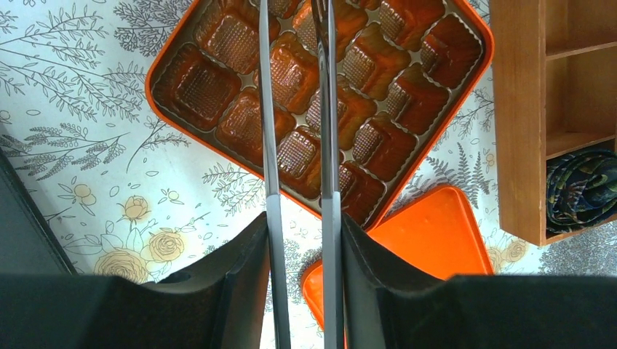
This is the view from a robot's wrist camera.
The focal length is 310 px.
Q1. To bring the orange lid at [429, 234] to the long metal tweezers at [271, 169], should the robot move it toward the left or the right side of the image?
A1. left

Q2. Direction check: does moving the orange compartment box at [414, 45] to the long metal tweezers at [271, 169] mean going left or right in the image?
A2. left

Q3. Down or up in the picture: which way must the orange compartment box at [414, 45] go to end up at the orange lid at [429, 234]?
A3. down

